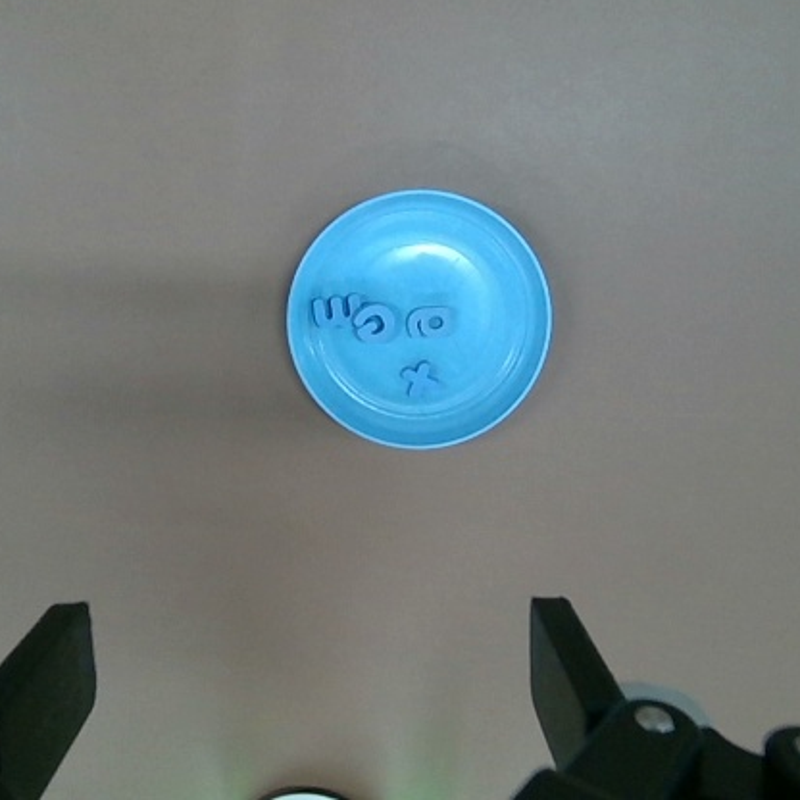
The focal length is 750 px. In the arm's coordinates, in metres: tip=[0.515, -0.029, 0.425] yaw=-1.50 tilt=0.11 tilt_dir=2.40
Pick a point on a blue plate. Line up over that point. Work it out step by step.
Blue plate: at (418, 300)
Spot straight below the gripper: (385, 313)
Gap right in the picture ≈ 0.026 m
Gap up in the picture ≈ 0.009 m
Picture right, in the arm's axes = (cos(yaw), sin(yaw)) = (cos(-1.50), sin(-1.50)) = (0.071, -0.997)
Picture up, in the arm's axes = (-sin(yaw), cos(yaw)) = (0.997, 0.071)
Move = gap right × picture right + gap up × picture up = 0.026 × (0.071, -0.997) + 0.009 × (0.997, 0.071) = (0.011, -0.025) m
New position = tip + move = (0.515, -0.029) + (0.011, -0.025) = (0.526, -0.054) m
Distance to move = √(0.011² + (-0.025)²) = 0.027 m
Lined up before the move (within 0.02 m)? 0.027 ≥ 0.02, so no
